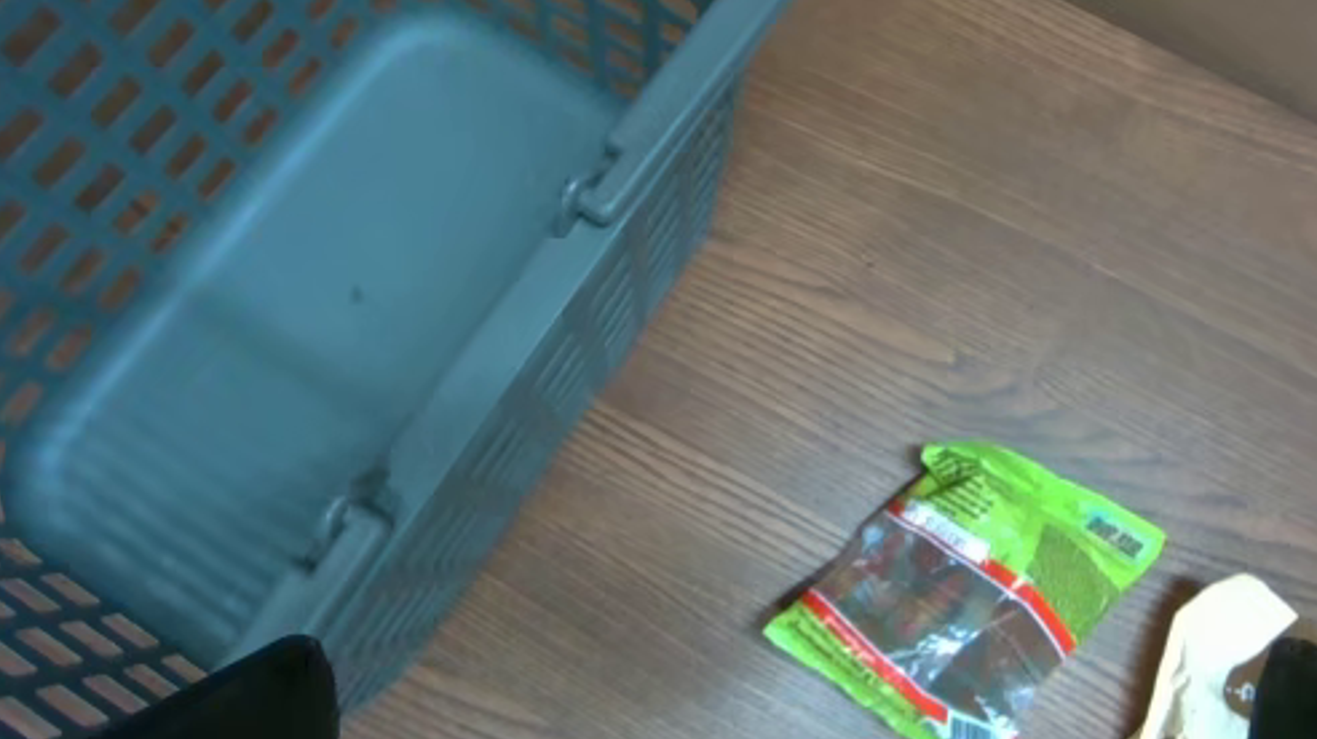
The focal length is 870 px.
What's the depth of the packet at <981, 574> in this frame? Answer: Roughly 440mm.
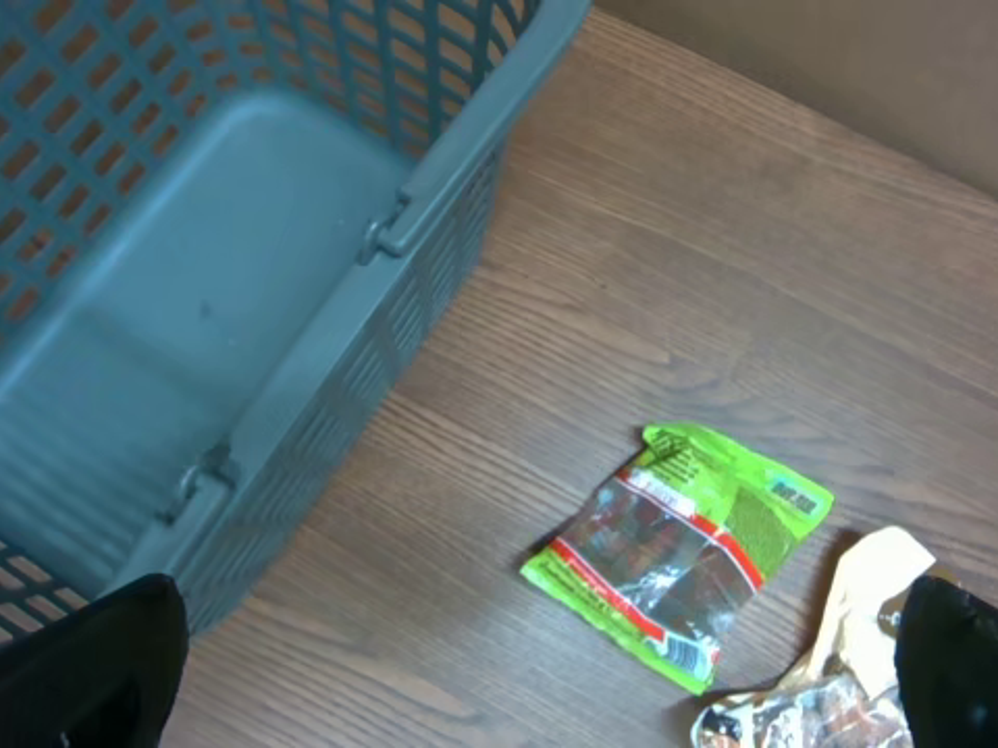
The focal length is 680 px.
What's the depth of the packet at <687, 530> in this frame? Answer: Roughly 439mm.
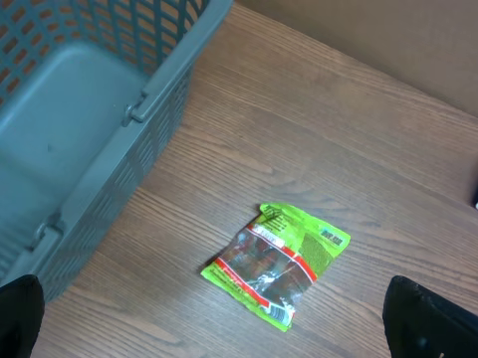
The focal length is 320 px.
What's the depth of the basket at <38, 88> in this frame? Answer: Roughly 507mm.
